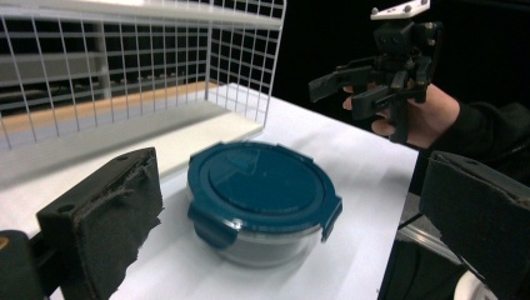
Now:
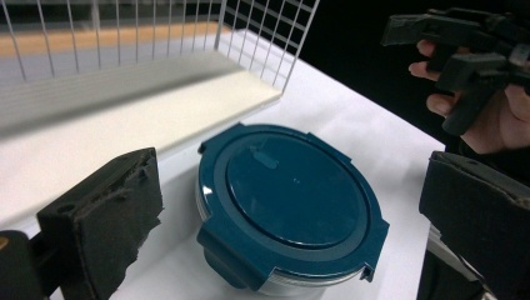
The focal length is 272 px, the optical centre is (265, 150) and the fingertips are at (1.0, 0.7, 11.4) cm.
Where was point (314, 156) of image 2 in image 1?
[280, 159]
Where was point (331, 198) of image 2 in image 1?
[293, 183]
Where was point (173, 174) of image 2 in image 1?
[173, 191]
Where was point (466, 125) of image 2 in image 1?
[405, 132]
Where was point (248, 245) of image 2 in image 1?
[224, 215]
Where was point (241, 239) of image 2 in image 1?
[219, 211]
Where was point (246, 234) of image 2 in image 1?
[223, 208]
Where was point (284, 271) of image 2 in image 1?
[252, 229]
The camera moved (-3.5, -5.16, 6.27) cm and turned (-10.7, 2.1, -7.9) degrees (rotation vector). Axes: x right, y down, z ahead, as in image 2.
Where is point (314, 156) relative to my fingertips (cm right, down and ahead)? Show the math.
Same point in image 1: (280, 159)
Lens distortion: small
With the camera's turn undone = (280, 159) rotated by (10.7, -2.1, 7.9) degrees = (272, 109)
Shift in y = 109 - 156 = -47 px
Pixels from centre = 109 - 150 = -41 px
Depth = (focal length · move down - pixels from centre · move ahead) / shift = (272 · (-5.16) - (-41) · 6.27) / (-47) = (-1403.52 - (-257.07)) / (-47) = -1146.45 / (-47) = 24.4 cm
Right of the camera = (x - centre x) · depth / focal length = (314 - 265) · 24.4 / 272 = 4.4 cm
Down from the camera = (y - centre y) · depth / focal length = (156 - 150) · 24.4 / 272 = 0.5 cm
Offset = (right, down, depth) - fingertips = (4.4, 0.5, 24.4) - (1.0, 0.7, 11.4) = (3.4, -0.2, 13.0) cm
Is that point where the fingertips would close? no
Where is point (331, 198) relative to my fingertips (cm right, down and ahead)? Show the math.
Same point in image 1: (293, 183)
Lens distortion: small
With the camera's turn undone = (293, 183) rotated by (10.7, -2.1, 7.9) degrees = (282, 135)
Shift in y = 135 - 198 = -63 px
Pixels from centre = 135 - 150 = -15 px
Depth = (focal length · move down - pixels from centre · move ahead) / shift = (272 · (-5.16) - (-15) · 6.27) / (-63) = (-1403.52 - (-94.05)) / (-63) = -1309.47 / (-63) = 20.8 cm
Right of the camera = (x - centre x) · depth / focal length = (331 - 265) · 20.8 / 272 = 5.0 cm
Down from the camera = (y - centre y) · depth / focal length = (198 - 150) · 20.8 / 272 = 3.7 cm
Offset = (right, down, depth) - fingertips = (5.0, 3.7, 20.8) - (1.0, 0.7, 11.4) = (4.0, 3.0, 9.4) cm
Is that point where the fingertips would close? no
